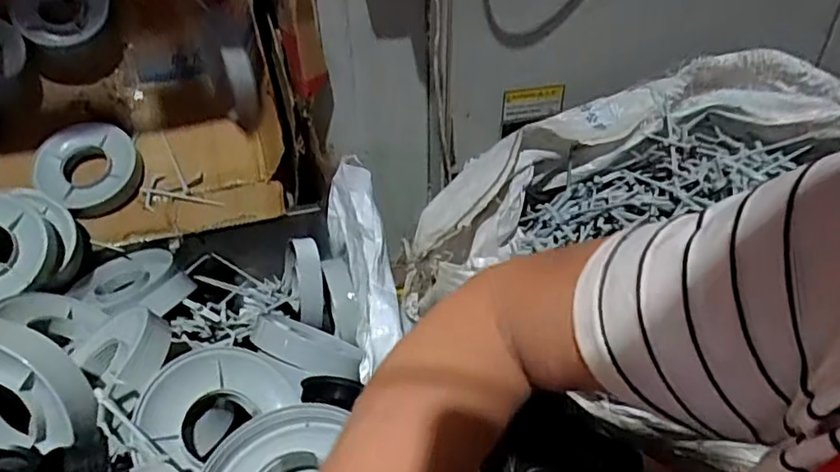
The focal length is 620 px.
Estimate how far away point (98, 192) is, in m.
0.997
